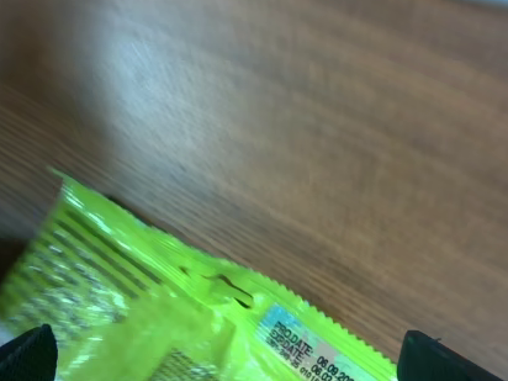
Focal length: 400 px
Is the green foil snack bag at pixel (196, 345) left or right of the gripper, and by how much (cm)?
left 1.1
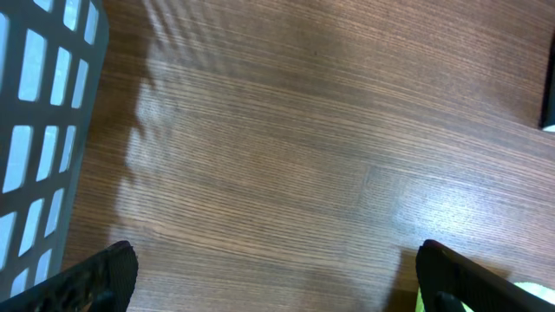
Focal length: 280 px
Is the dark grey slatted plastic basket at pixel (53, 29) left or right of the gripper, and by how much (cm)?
left 10.5
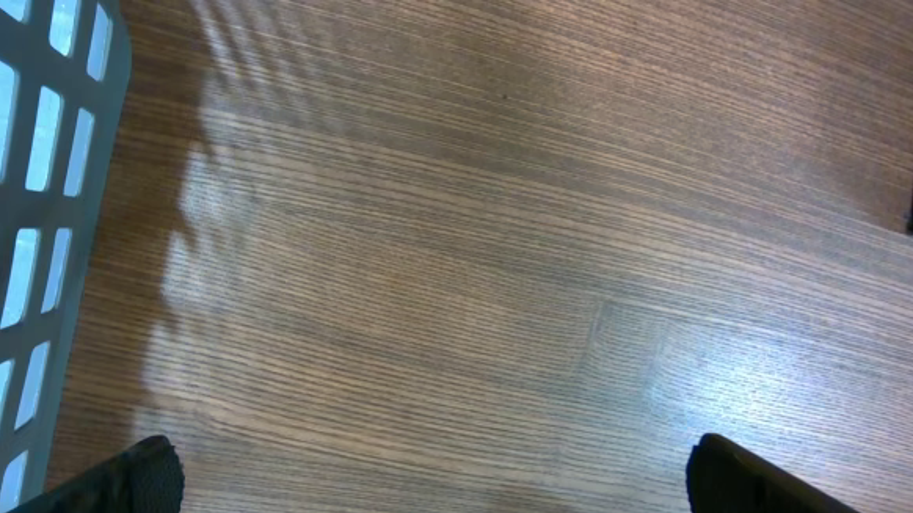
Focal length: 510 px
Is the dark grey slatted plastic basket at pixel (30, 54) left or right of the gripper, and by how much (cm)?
left 10.6
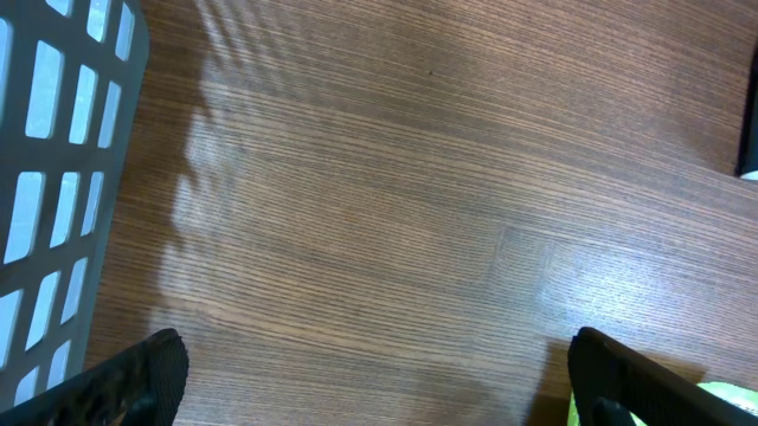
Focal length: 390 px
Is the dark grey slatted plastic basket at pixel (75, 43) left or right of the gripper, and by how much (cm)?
left 11.0
